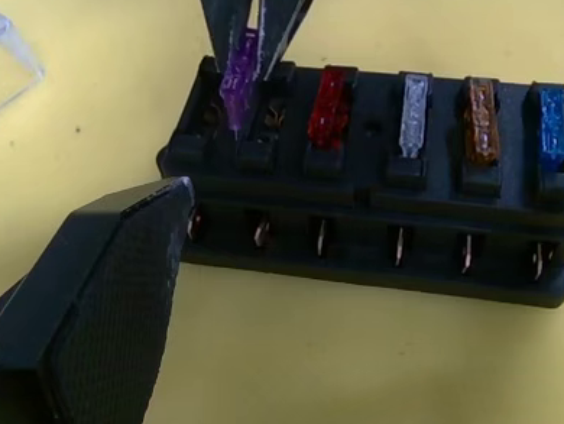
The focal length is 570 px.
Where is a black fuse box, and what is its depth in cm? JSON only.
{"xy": [359, 213], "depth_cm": 12.3}
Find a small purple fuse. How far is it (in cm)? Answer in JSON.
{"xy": [243, 58], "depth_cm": 11.7}
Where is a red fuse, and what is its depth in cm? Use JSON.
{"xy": [326, 129], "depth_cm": 12.2}
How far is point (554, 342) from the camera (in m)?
0.125
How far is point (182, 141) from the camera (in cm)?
12.5
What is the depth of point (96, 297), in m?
0.065
